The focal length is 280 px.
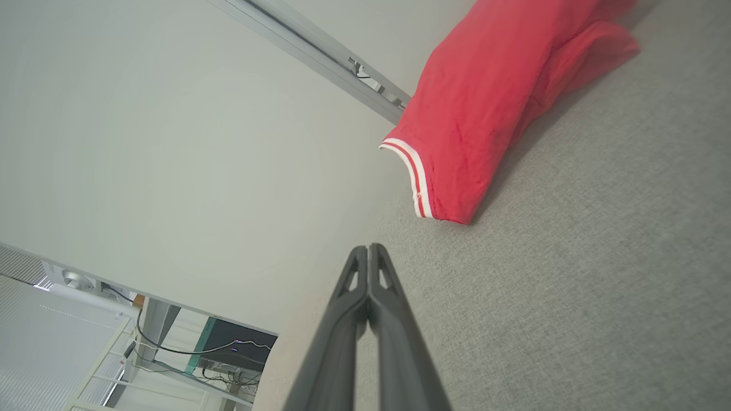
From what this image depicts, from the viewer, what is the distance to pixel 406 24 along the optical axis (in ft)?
1.779

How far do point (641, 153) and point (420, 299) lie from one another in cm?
17.2

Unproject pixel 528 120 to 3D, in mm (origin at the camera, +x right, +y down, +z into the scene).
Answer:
(122, -81, 206)

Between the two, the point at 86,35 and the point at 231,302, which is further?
the point at 231,302

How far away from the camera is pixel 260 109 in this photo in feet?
2.083

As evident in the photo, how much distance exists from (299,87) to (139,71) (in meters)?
0.336

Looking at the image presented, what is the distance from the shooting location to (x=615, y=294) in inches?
4.90

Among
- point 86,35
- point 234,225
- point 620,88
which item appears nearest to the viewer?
point 620,88

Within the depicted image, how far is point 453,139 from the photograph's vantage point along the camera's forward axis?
0.764 ft

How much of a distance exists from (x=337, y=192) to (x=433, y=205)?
0.543 meters

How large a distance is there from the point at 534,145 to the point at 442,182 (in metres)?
0.070

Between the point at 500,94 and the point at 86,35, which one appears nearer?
the point at 500,94

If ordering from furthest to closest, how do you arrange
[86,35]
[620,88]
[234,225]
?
[234,225]
[86,35]
[620,88]

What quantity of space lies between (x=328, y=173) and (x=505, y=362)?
2.077ft

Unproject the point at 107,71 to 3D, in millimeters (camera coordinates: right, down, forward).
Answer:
(-541, -333, 566)

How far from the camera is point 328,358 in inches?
2.52

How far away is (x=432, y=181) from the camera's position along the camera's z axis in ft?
0.787

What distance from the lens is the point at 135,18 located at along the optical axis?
0.520 metres

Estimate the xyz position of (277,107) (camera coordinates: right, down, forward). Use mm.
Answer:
(-198, -277, 634)

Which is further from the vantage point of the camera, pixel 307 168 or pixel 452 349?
pixel 307 168

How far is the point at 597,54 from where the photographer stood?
17.3 centimetres

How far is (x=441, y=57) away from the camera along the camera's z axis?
11.04 inches

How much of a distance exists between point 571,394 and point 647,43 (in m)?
0.209
